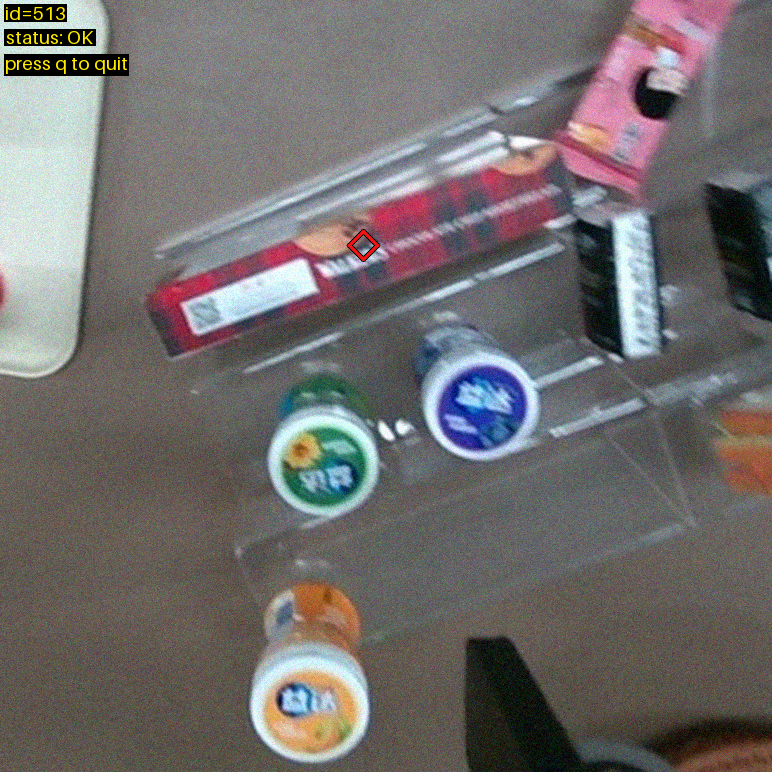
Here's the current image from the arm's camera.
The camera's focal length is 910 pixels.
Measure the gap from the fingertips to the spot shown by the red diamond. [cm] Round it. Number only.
36

